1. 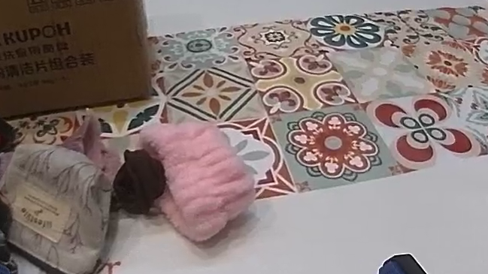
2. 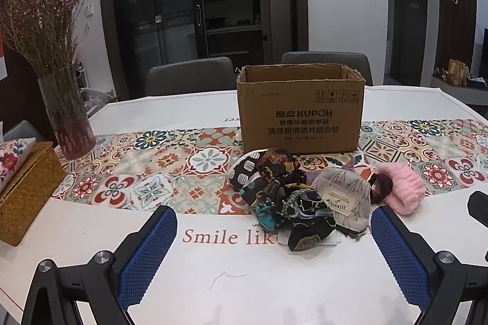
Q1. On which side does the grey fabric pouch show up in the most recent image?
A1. right

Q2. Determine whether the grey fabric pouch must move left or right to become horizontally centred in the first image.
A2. right

